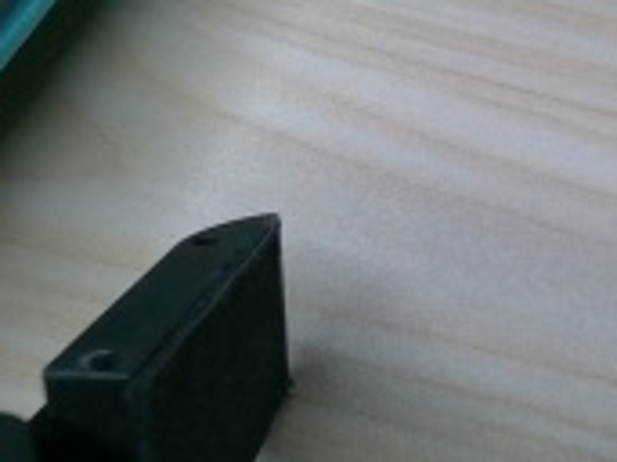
**Question:** Is the spot at pixel x=351, y=214 more distant from the camera than 240 mm?
**Answer:** nope

**Question:** The spot at pixel x=221, y=294 and the spot at pixel x=171, y=128: how much farther off is the second one?
**Answer:** 54 mm

**Question:** Does the spot at pixel x=142, y=117 sit beyond the 300 mm mark from the camera?
**Answer:** nope

**Question:** Which object has the greater depth, the spot at pixel x=124, y=384 or the spot at pixel x=460, y=34?
**Answer:** the spot at pixel x=460, y=34

